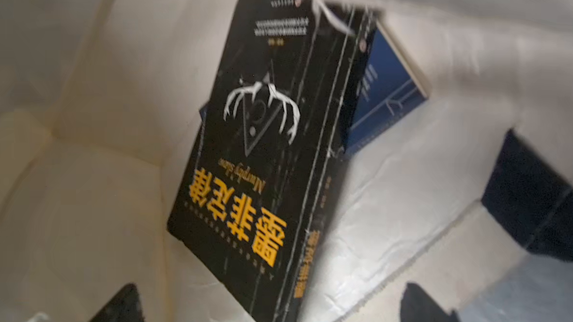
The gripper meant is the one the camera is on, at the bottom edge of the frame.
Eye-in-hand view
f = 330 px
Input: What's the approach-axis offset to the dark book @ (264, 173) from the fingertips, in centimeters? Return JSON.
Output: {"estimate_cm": 12.3}
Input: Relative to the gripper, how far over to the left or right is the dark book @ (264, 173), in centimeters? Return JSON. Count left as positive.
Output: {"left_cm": -0.1}
